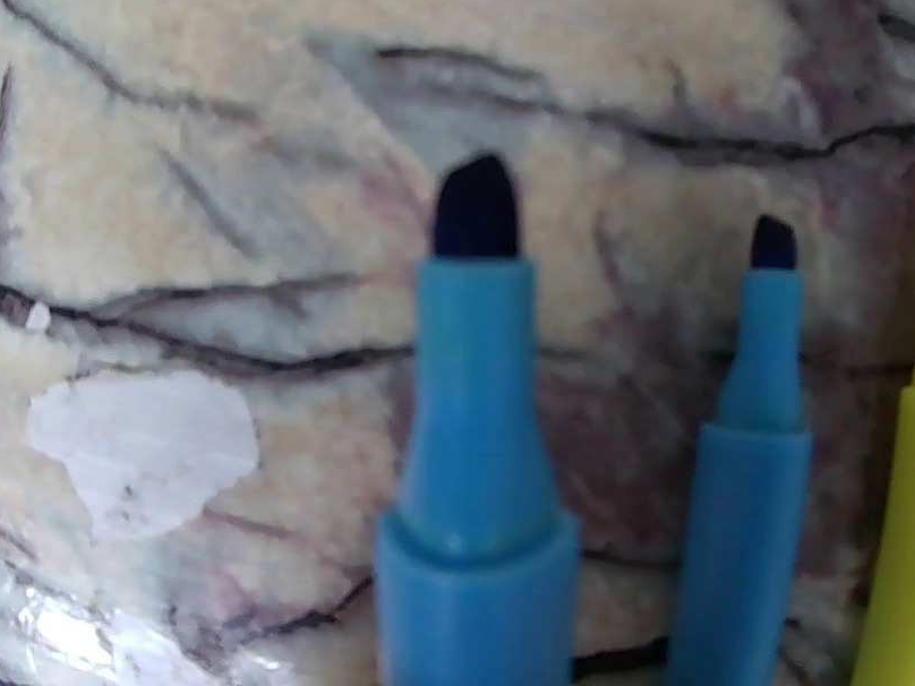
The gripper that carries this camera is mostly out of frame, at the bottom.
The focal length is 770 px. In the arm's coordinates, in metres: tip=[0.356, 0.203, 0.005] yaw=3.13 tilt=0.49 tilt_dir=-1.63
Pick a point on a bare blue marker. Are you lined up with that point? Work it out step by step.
Bare blue marker: at (742, 482)
Where the gripper would land: (496, 654)
Offset right in the image ≈ 0.029 m
Offset up in the image ≈ 0.024 m
Image right, in the arm's axes = (cos(yaw), sin(yaw)) = (cos(3.13), sin(3.13)) = (-1.000, 0.012)
Image up, in the arm's axes = (-sin(yaw), cos(yaw)) = (-0.012, -1.000)
Move = offset right × image right + offset up × image up = 0.029 × (-1.000, 0.012) + 0.024 × (-0.012, -1.000) = (-0.029, -0.024) m
Target = tip + move = (0.356, 0.203) + (-0.029, -0.024) = (0.327, 0.179) m
Length of the move = √((-0.029)² + (-0.024)²) = 0.038 m
Lined up (within 0.02 m)? 0.038 ≥ 0.02, so no
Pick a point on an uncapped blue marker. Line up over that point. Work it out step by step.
Uncapped blue marker: at (476, 482)
Where the gripper would land: (496, 654)
Offset right in the image ≈ -0.003 m
Offset up in the image ≈ 0.036 m
Image right, in the arm's axes = (cos(yaw), sin(yaw)) = (cos(3.13), sin(3.13)) = (-1.000, 0.012)
Image up, in the arm's axes = (-sin(yaw), cos(yaw)) = (-0.012, -1.000)
Move = offset right × image right + offset up × image up = -0.003 × (-1.000, 0.012) + 0.036 × (-0.012, -1.000) = (0.003, -0.036) m
Target = tip + move = (0.356, 0.203) + (0.003, -0.036) = (0.359, 0.167) m
Length of the move = √(0.003² + (-0.036)²) = 0.036 m
Lined up already (within 0.02 m)? 0.036 ≥ 0.02, so no
